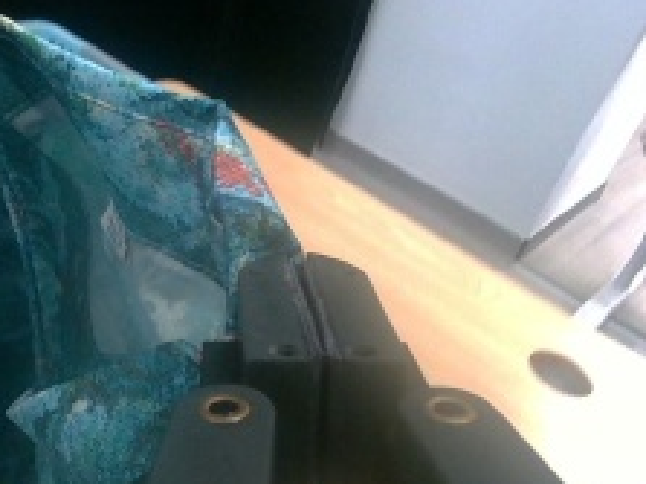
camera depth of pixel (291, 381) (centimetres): 8
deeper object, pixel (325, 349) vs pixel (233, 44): pixel (233, 44)
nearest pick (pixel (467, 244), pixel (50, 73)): pixel (50, 73)
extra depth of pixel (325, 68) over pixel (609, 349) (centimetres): 149
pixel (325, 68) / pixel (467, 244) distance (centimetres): 71
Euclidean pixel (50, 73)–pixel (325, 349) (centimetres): 10
